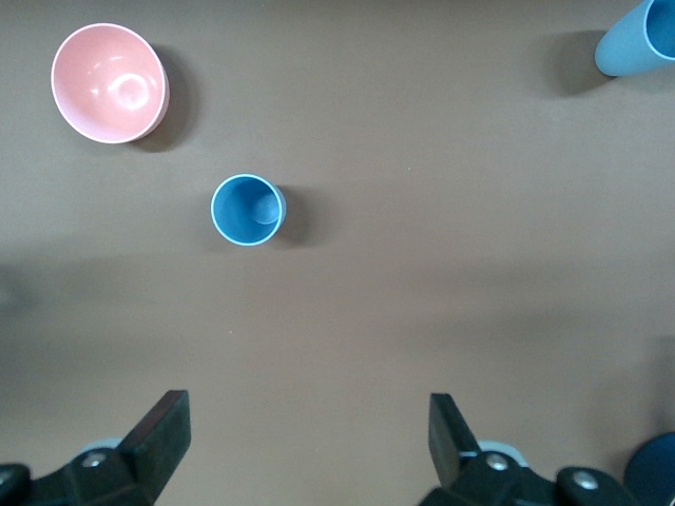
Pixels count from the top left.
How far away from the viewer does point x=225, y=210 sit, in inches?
~19.0 in

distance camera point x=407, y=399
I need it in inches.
~23.5 in

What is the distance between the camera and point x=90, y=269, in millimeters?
~571 mm

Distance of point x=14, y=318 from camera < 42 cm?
no

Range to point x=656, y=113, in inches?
~20.8 in

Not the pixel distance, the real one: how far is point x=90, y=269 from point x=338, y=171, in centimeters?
~37.4 cm

